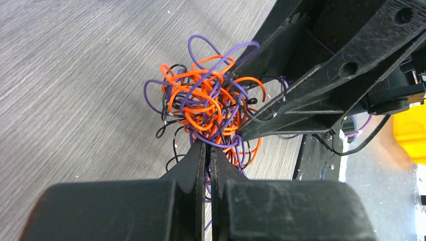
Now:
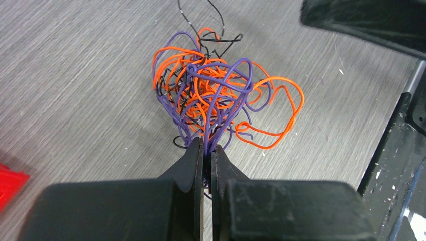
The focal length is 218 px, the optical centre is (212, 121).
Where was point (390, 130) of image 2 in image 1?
[304, 143]
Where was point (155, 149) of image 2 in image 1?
[115, 174]
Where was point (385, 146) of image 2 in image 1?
[302, 156]
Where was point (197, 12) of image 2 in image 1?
[152, 38]
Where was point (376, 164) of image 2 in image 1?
[298, 170]
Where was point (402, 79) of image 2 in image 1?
hidden
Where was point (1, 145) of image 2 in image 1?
out of view
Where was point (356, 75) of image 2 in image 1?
hidden
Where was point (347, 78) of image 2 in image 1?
hidden
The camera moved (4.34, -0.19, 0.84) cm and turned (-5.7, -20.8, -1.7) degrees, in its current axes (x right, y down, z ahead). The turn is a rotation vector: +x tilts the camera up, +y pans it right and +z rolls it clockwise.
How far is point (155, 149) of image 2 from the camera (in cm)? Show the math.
In image 1: (115, 174)
Lens distortion: small
With the camera's turn undone = (115, 174) rotated by (5.7, 20.8, 1.7) degrees = (200, 146)
Parallax in x = 200 − 155 = 45 px
Pixels from centre = 200 − 212 = -12 px
Depth = (focal length × move right − pixels from centre × move ahead) ÷ parallax = (218 × 4.34 − (-12) × 0.84) ÷ 45 = (946.12 − (-10.08)) ÷ 45 = 956.2 ÷ 45 = 21.2 cm
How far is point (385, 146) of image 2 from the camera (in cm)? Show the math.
In image 1: (302, 156)
Lens distortion: small
With the camera's turn undone = (302, 156) rotated by (5.7, 20.8, 1.7) degrees = (413, 145)
Parallax in x = 413 − 385 = 28 px
Pixels from centre = 413 − 212 = 201 px
Depth = (focal length × move right − pixels from centre × move ahead) ÷ parallax = (218 × 4.34 − 201 × 0.84) ÷ 28 = (946.12 − 168.84) ÷ 28 = 777.28 ÷ 28 = 27.8 cm
